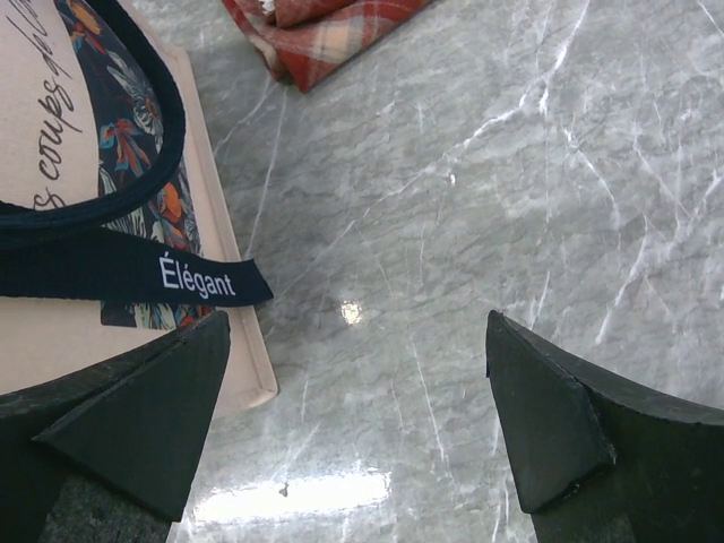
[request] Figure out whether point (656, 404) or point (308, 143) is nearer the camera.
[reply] point (656, 404)
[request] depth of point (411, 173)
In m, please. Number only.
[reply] 0.355
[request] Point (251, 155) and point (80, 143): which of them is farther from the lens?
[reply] point (251, 155)
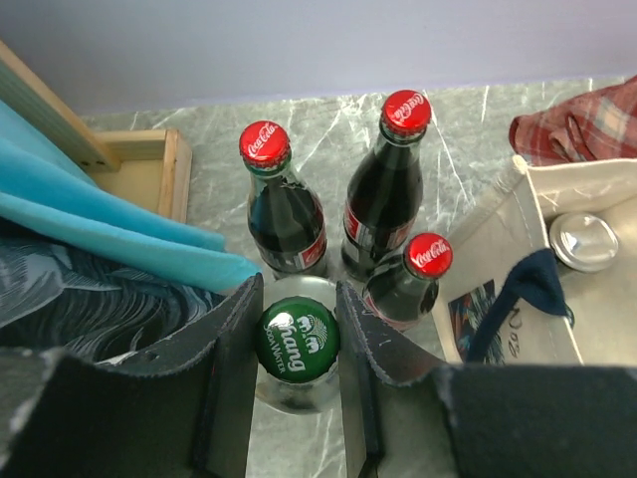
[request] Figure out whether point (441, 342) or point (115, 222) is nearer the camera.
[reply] point (115, 222)
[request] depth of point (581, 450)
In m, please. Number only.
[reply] 0.033
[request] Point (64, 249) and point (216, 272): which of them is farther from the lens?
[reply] point (216, 272)
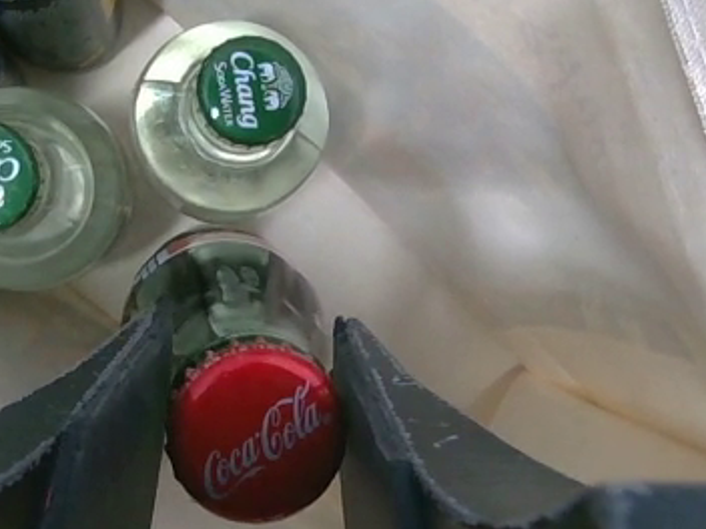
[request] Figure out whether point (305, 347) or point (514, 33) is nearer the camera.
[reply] point (305, 347)
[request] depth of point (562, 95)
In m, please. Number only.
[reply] 0.212
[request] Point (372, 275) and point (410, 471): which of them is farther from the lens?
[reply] point (372, 275)
